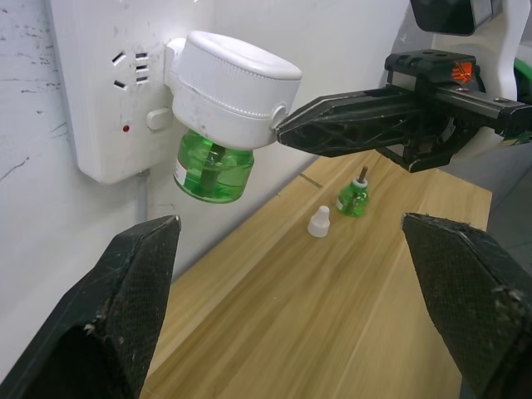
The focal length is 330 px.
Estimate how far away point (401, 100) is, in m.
0.155
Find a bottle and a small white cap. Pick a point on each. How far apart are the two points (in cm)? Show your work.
Bottle: at (211, 172), depth ≈ 17.4 cm
Small white cap: at (318, 226), depth ≈ 43.1 cm
Gap in the image plane ≈ 11.1 cm
Depth gap = 43.1 − 17.4 = 25.7 cm
Straight-line distance = √(gap in the image plane² + depth gap²) = √(11.1² + 25.7²) = 28.0 cm
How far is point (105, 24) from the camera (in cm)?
14.6
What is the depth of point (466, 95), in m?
0.140
